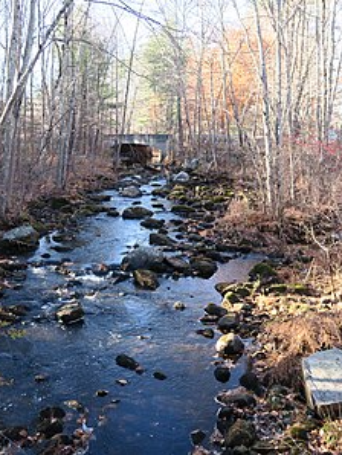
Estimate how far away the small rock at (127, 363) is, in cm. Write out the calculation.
Edges: (115, 356), (138, 368)
True size ≈ 35.0 cm
Size in pixels = √((138 - 115)² + (368 - 356)²) = 26 px
Focal length ≈ 430 px
Depth = focal length × true size / size in pixels = 430 × 35.0 / 26 = 578.8 cm
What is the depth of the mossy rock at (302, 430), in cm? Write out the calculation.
Edges: (287, 428), (316, 428)
True size ≈ 28.8 cm
Size in pixels = 316 - 287 = 29 px
Depth = focal length × true size / size in pixels = 430 × 28.8 / 29 = 427.0 cm
